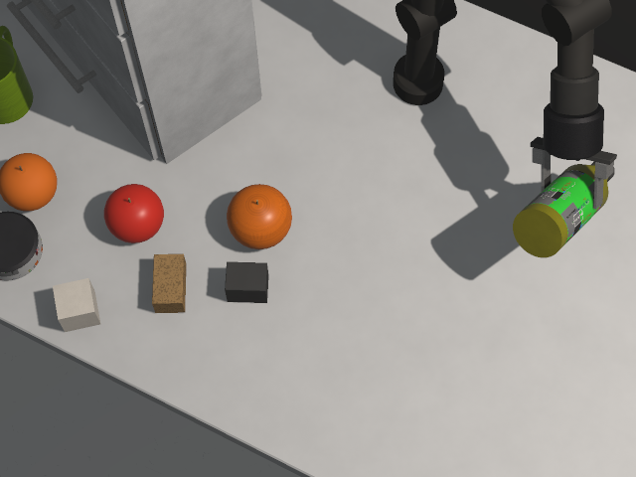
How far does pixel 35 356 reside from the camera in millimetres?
2428

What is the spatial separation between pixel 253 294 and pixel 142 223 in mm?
166

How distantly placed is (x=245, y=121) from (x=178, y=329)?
1.004 feet

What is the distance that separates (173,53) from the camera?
1566mm

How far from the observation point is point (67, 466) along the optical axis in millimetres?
2345

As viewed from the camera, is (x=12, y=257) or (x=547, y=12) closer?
(x=547, y=12)

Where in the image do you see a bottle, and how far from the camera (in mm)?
(558,212), 1521 mm

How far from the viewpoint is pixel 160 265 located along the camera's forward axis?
1676mm

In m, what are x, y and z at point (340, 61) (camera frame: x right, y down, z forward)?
(0.031, -0.243, 1.832)

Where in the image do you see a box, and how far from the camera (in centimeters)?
[169,283], 166.6 centimeters

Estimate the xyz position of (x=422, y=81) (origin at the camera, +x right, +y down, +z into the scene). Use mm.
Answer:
(139, -207, 1769)

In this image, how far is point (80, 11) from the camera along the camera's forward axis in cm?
157.9

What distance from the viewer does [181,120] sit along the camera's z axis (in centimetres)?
170.6

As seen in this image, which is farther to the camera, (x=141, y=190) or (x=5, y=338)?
(x=5, y=338)

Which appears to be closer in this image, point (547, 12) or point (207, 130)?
point (547, 12)

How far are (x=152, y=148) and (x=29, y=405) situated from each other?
83.2cm

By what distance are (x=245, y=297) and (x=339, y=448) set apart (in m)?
0.223

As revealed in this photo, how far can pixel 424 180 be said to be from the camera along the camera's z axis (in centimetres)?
175.8

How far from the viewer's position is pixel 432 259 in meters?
1.712
